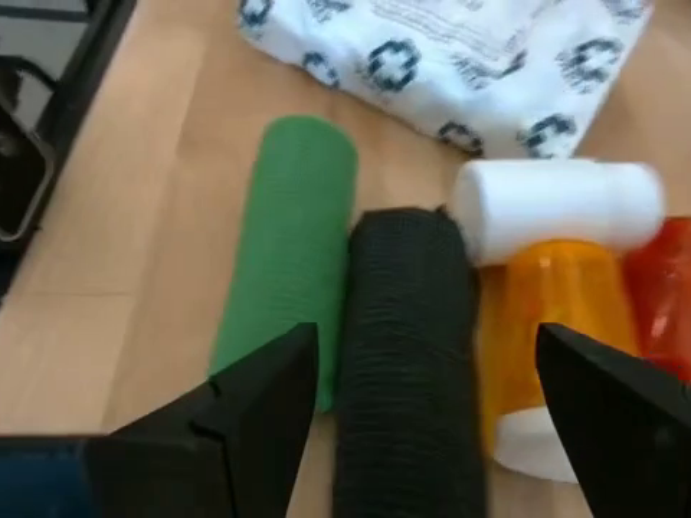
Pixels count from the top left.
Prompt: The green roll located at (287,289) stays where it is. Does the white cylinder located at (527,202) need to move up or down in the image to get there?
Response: down

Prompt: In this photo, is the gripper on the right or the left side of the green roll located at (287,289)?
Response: right

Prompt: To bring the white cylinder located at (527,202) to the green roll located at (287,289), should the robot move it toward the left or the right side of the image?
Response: left

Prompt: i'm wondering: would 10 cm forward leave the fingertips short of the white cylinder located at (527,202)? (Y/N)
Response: N

